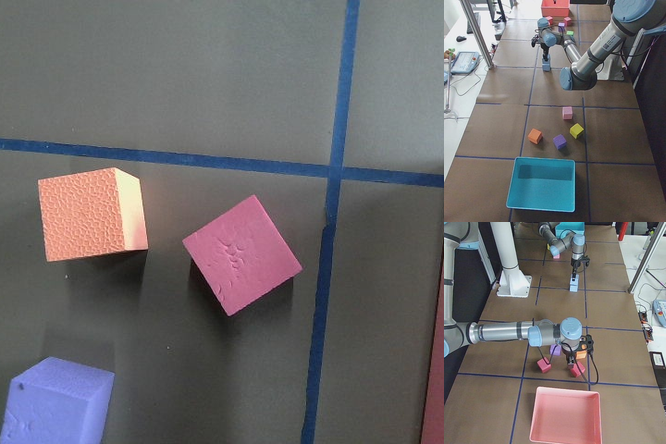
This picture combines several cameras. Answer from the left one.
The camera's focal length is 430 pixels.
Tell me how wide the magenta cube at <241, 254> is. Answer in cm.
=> About 5.9 centimetres across.
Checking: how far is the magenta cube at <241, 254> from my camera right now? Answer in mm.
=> Its depth is about 292 millimetres.
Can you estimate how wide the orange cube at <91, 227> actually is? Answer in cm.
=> Around 8.0 centimetres across.
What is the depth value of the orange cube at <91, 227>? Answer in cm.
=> The camera is 30.3 centimetres from the orange cube at <91, 227>.
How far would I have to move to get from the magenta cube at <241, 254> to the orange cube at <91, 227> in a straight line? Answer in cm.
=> The distance is about 10.7 centimetres.
